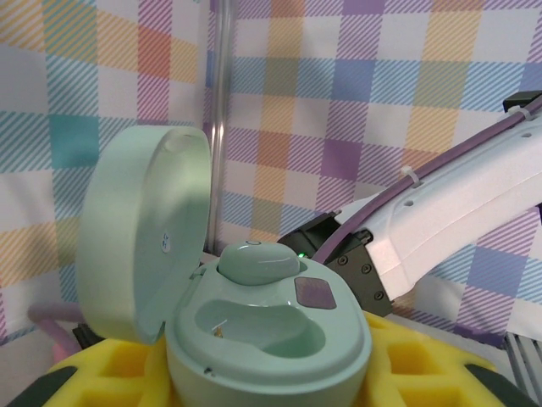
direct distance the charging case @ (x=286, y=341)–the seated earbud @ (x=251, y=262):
0.022 m
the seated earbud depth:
0.083 m
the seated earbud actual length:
0.021 m
